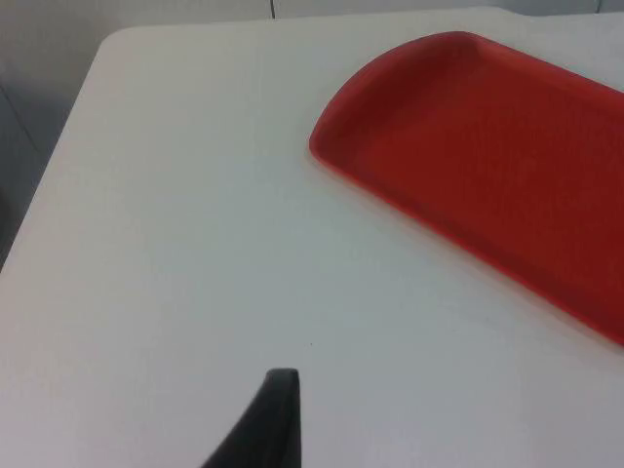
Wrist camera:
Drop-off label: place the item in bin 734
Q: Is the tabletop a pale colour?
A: Yes, it is pale
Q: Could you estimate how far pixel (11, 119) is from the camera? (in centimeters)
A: 85.6
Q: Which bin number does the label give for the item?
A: Bin 734
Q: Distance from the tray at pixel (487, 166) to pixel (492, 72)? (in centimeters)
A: 14.3
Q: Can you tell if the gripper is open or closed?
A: No, too little of it shows
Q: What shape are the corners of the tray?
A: The tray's visible corners are rounded.
